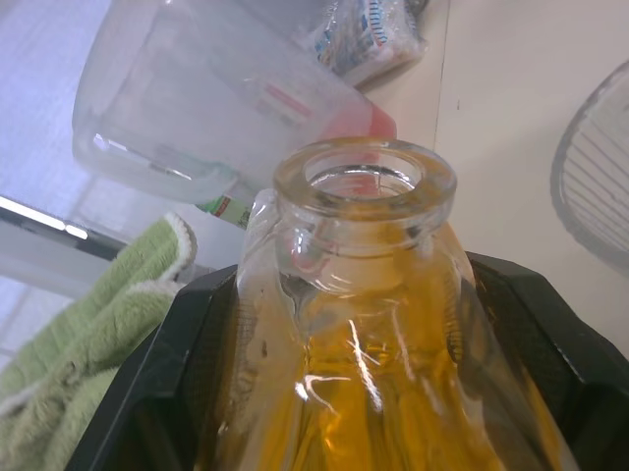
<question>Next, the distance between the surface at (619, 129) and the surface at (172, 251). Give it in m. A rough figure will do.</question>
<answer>0.27</answer>
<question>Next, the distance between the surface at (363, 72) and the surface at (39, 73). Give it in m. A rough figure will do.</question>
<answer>0.52</answer>
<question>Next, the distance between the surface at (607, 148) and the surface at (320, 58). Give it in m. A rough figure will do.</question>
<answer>0.49</answer>
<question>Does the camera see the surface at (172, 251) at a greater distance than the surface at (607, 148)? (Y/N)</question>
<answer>Y</answer>
